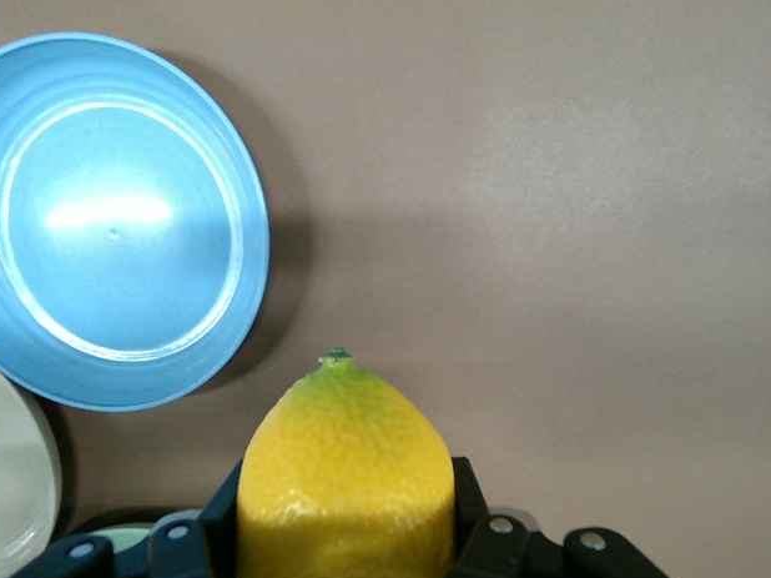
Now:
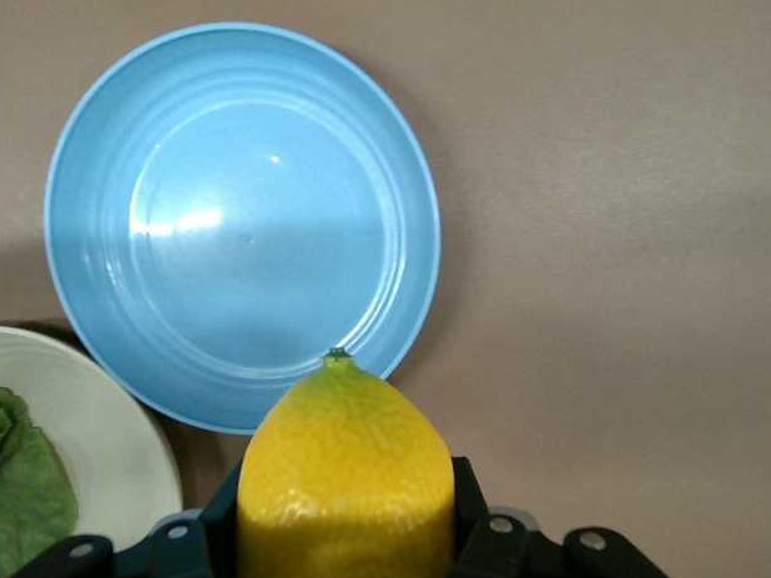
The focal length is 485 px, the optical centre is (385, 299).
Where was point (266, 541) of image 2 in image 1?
on the gripper
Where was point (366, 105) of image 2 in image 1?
[204, 110]
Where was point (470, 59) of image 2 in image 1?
[306, 67]
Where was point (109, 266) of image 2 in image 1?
out of view
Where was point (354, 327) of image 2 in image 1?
[211, 313]
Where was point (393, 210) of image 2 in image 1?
[237, 206]
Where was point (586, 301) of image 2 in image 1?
[420, 290]
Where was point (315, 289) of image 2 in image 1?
[174, 278]
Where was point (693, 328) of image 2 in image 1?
[517, 316]
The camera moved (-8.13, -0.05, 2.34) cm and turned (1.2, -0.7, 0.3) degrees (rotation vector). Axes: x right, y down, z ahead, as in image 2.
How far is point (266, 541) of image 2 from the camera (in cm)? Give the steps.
Same point in image 1: it moves with the camera, so can't triangulate
Depth by eye: about 10.7 cm
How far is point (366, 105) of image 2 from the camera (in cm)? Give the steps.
Same point in image 1: (204, 110)
Lens distortion: small
Corrected for the turn = (204, 110) rotated by (-1.2, 0.7, -0.3) degrees = (211, 123)
Shift in x = 211 - 366 = -155 px
Pixels from centre = 211 - 385 = -174 px
Depth = (focal length * move right - pixels from centre * move ahead) / shift = (485 * (-8.13) - (-174) * 2.34) / (-155) = (-3943.05 - (-407.16)) / (-155) = -3535.89 / (-155) = 22.8 cm
